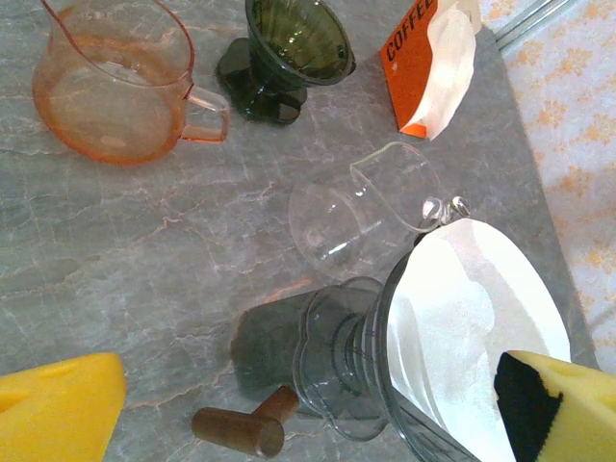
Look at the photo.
**Question:** Estimate the real-world distance between the spot at pixel x=529, y=425 and the filter at x=462, y=308. Reply in plain English.
**Answer:** The 3D distance between the spot at pixel x=529, y=425 and the filter at x=462, y=308 comes to 8.1 cm.

**Question:** Estimate depth: the spot at pixel x=512, y=363. Reply in plain English.
**Answer:** Relative to the camera, the spot at pixel x=512, y=363 sits at a depth of 8.6 cm.

**Question:** Which is nearer to the camera, would you say: the filter at x=462, y=308 or the spot at pixel x=496, y=67? Reply in plain English.
**Answer:** Between the filter at x=462, y=308 and the spot at pixel x=496, y=67, the one closer to the camera is the filter at x=462, y=308.

**Question:** For the spot at pixel x=431, y=33 and the spot at pixel x=612, y=204, which is farther from the camera? Reply in plain English.
**Answer:** Comparing the spot at pixel x=612, y=204 and the spot at pixel x=431, y=33, the more distant object is the spot at pixel x=612, y=204.

**Question:** camera to the spot at pixel x=350, y=67 longer than camera to the spot at pixel x=20, y=214?
**Answer:** yes

**Question:** Find the distance between the spot at pixel x=529, y=425 and the camera. Reply in plain English.
**Answer:** The spot at pixel x=529, y=425 appears at a camera distance of 8.0 cm.

